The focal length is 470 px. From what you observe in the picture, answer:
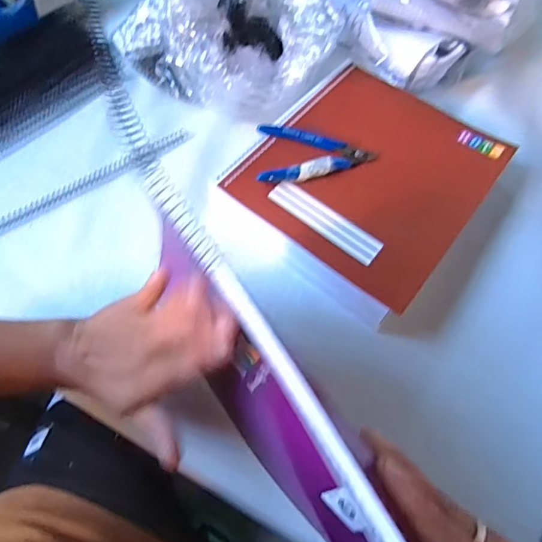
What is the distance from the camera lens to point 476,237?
0.512 meters

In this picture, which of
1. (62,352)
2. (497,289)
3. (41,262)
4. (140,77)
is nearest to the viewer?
(62,352)

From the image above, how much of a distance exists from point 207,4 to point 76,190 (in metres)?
0.259

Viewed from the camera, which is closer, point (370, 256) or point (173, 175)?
point (370, 256)

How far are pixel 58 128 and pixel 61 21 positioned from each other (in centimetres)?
17.3

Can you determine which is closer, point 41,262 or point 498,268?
point 41,262

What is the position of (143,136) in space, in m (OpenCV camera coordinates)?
(-0.149, -0.158, 0.517)

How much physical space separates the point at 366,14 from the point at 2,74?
1.478 ft

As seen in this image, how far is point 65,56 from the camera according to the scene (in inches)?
21.41

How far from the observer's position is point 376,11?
1.874ft

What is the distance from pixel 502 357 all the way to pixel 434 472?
123 mm

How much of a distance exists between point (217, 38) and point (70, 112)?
0.645 feet

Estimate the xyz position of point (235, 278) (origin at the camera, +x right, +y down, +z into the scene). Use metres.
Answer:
(-0.020, 0.002, 0.238)

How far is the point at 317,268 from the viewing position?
460 millimetres

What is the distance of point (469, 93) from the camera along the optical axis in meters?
0.625

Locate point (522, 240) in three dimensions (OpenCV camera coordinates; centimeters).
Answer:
(24.9, -3.7, 53.4)

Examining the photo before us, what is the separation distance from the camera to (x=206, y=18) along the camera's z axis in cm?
50.9

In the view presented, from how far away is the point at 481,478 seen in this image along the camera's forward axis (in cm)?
42.7

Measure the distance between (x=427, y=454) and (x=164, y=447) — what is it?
229mm

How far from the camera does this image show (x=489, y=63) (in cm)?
63.0

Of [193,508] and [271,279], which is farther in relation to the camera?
[193,508]

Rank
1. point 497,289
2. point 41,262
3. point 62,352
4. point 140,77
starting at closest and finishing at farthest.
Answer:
point 62,352 < point 41,262 < point 497,289 < point 140,77

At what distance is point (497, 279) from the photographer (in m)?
0.504
